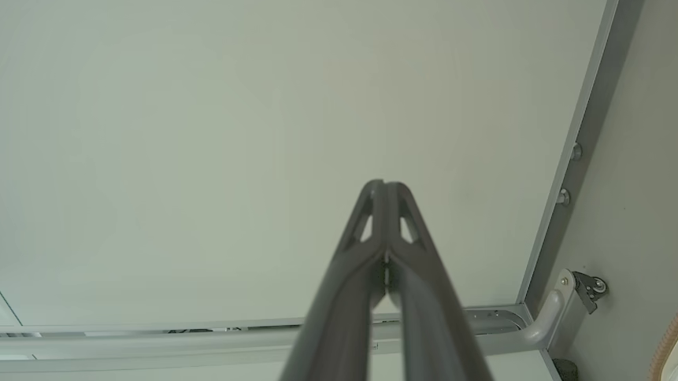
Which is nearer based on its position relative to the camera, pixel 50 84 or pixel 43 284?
pixel 50 84

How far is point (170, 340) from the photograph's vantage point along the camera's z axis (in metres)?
0.854

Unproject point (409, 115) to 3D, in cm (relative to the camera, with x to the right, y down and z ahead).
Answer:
(12.0, -12.8, 64.6)

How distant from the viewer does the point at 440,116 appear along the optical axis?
0.647m

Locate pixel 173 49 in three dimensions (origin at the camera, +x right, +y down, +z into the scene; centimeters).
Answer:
(-24.9, -21.2, 58.5)

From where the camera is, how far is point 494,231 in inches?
31.08

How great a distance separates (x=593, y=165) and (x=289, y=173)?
23.03 inches

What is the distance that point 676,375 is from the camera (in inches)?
15.35

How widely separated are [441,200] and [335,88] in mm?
305

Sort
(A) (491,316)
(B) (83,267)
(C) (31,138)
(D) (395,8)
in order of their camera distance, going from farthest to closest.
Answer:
(A) (491,316) → (B) (83,267) → (C) (31,138) → (D) (395,8)

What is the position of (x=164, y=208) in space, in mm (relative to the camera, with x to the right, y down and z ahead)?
(-320, 34, 743)

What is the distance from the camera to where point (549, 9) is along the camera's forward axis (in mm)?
545

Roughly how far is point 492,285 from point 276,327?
0.508 metres

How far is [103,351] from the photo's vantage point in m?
0.854

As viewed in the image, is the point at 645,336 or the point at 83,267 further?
the point at 83,267

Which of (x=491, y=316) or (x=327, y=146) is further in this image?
(x=491, y=316)

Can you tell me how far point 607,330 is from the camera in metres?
0.691

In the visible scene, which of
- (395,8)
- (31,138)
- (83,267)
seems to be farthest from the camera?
(83,267)

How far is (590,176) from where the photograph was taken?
0.714 m

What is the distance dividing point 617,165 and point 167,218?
0.828m

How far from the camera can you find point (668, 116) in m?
0.521

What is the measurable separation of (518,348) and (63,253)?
929mm

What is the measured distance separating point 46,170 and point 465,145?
732 mm
